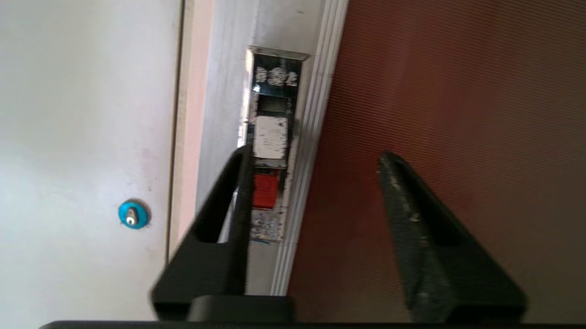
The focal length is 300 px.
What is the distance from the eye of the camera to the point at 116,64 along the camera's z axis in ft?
1.18

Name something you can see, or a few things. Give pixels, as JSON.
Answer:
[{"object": "door", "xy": [448, 91]}]

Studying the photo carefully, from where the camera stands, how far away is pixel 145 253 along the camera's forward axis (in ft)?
1.57

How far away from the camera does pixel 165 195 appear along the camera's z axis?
45.2 cm
